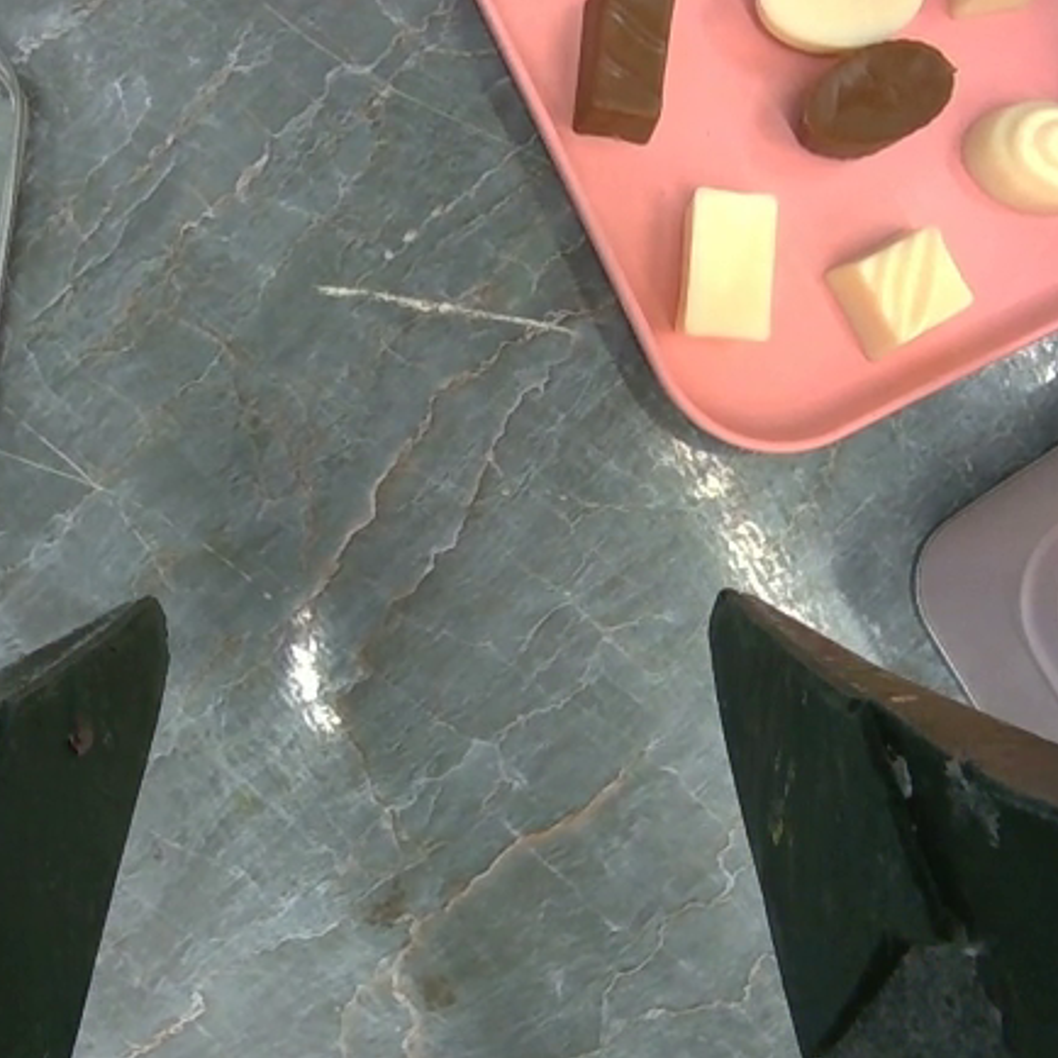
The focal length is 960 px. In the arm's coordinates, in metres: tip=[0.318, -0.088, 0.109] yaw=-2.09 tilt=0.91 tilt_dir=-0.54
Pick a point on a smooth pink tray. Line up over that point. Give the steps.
Smooth pink tray: at (788, 393)
Where the gripper would land: (432, 586)
Gap right in the image ≈ 0.093 m
Gap up in the image ≈ 0.049 m
Image right, in the arm's axes = (cos(yaw), sin(yaw)) = (cos(-2.09), sin(-2.09)) = (-0.496, -0.868)
Image up, in the arm's axes = (-sin(yaw), cos(yaw)) = (0.868, -0.496)
Move = gap right × image right + gap up × image up = 0.093 × (-0.496, -0.868) + 0.049 × (0.868, -0.496) = (-0.004, -0.105) m
Goal = tip + move = (0.318, -0.088) + (-0.004, -0.105) = (0.314, -0.193) m
Length of the move = √((-0.004)² + (-0.105)²) = 0.105 m
Lined up before the move (within 0.02 m)? 0.105 ≥ 0.02, so no
